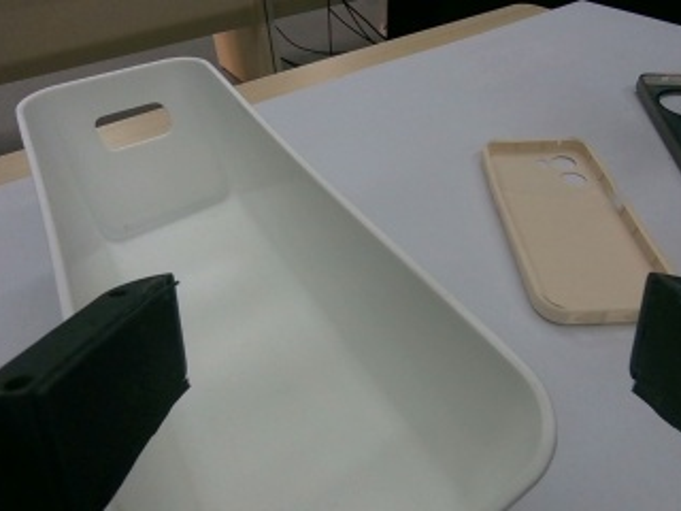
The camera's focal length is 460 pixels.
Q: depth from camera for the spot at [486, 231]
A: 29.0cm
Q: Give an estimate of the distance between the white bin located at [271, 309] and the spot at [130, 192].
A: 12.4cm
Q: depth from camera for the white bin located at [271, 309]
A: 25.3cm
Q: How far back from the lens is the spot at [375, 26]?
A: 194.0cm
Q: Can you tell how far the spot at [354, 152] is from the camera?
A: 36.5cm
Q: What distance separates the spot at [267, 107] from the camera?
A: 42.9cm
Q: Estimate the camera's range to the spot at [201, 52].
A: 224.6cm
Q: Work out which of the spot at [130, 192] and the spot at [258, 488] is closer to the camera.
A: the spot at [258, 488]
